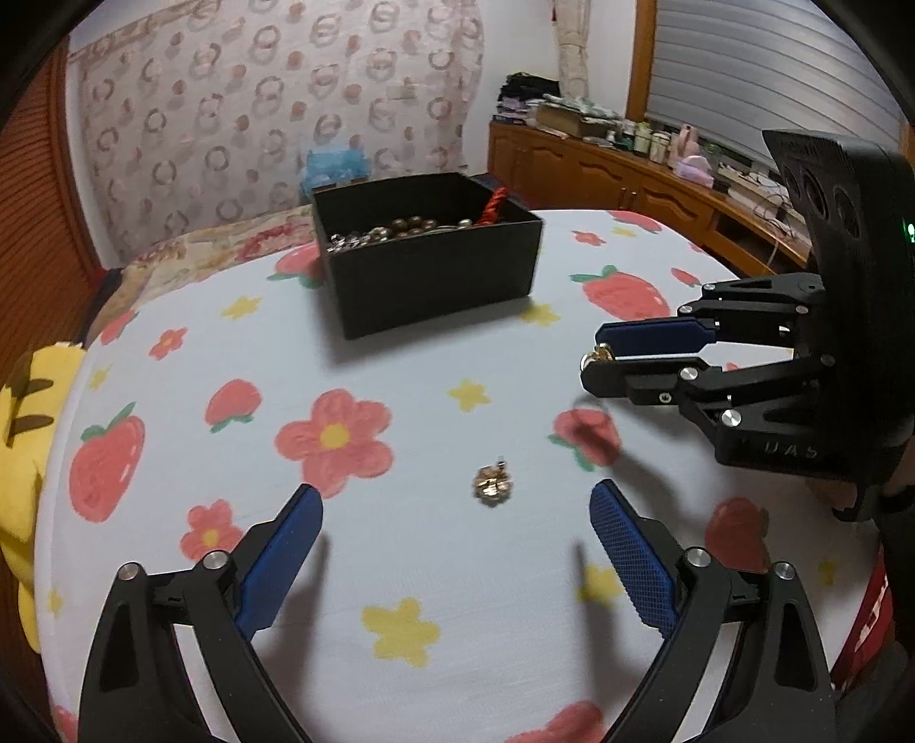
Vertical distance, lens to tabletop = 5 inches.
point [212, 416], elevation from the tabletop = 0 inches.
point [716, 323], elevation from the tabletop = 2 inches.
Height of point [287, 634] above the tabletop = 0 inches.
